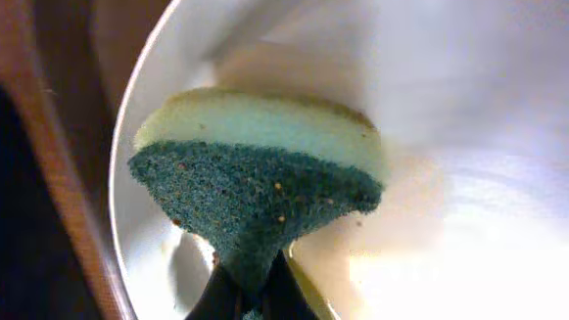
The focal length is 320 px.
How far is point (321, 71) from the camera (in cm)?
8.5
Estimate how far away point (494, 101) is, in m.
0.07
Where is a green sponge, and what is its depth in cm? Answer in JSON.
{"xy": [257, 163], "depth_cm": 6.5}
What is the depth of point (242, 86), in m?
0.09
